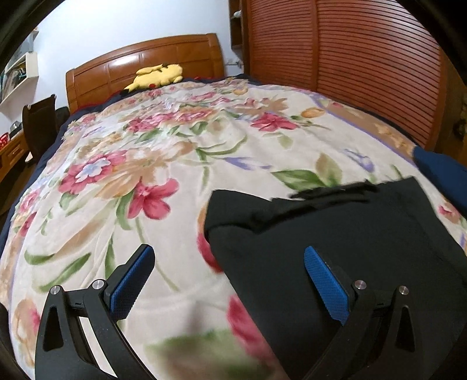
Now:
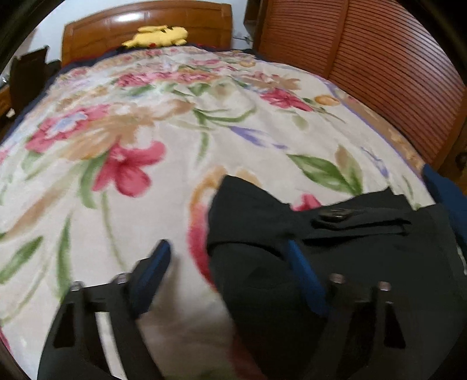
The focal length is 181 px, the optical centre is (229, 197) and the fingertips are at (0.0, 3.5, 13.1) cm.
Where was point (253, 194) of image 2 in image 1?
[235, 196]
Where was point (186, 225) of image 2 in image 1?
[196, 233]
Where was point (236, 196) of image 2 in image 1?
[222, 198]
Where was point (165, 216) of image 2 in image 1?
[182, 229]
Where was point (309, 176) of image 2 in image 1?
[289, 186]
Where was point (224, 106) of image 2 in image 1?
[220, 140]
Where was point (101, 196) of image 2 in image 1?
[135, 221]
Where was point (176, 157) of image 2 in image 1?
[186, 189]
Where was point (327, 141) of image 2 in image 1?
[309, 152]
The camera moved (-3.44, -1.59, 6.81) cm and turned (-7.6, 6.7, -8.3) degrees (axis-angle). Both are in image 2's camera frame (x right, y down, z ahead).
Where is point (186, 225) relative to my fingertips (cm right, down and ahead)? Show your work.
Match in image 1: (196, 233)
Lens distortion: small
With the camera's turn undone = (196, 233) rotated by (7.6, -6.7, 8.3) degrees = (171, 203)
Shift in y = 203 − 225 = -22 px
Pixels from centre = 203 − 197 = 6 px
Depth = (focal length × move down − pixels from centre × move ahead) / shift = (181 × (-1.59) − 6 × 6.81) / (-22) = (-287.79 − 40.86) / (-22) = -328.65 / (-22) = 14.9 cm
Right of the camera = (x − centre x) × depth / focal length = (186 − 229) × 14.9 / 181 = -3.5 cm
Down from the camera = (y − centre y) × depth / focal length = (225 − 197) × 14.9 / 181 = 2.3 cm
From the fingertips = (right, down, depth) − fingertips = (-3.5, 2.3, 14.9) − (0.0, 3.5, 13.1) = (-3.5, -1.2, 1.8) cm
Would closing now pinch that exact spot? no
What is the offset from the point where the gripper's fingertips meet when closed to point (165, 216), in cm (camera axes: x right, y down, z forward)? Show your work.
Match in image 1: (182, 229)
Lens distortion: small
With the camera's turn undone = (182, 229) rotated by (7.6, -6.7, 8.3) degrees = (157, 197)
Shift in y = 197 − 216 = -19 px
Pixels from centre = 197 − 197 = 0 px
Depth = (focal length × move down − pixels from centre × move ahead) / shift = (181 × (-1.59) − 0 × 6.81) / (-19) = (-287.79 − 0) / (-19) = -287.79 / (-19) = 15.1 cm
Right of the camera ≈ -5.6 cm
Down from the camera ≈ 1.7 cm
From the fingertips = (right, down, depth) − fingertips = (-5.6, 1.7, 15.1) − (0.0, 3.5, 13.1) = (-5.6, -1.8, 2.0) cm
Would closing now pinch that exact spot? no
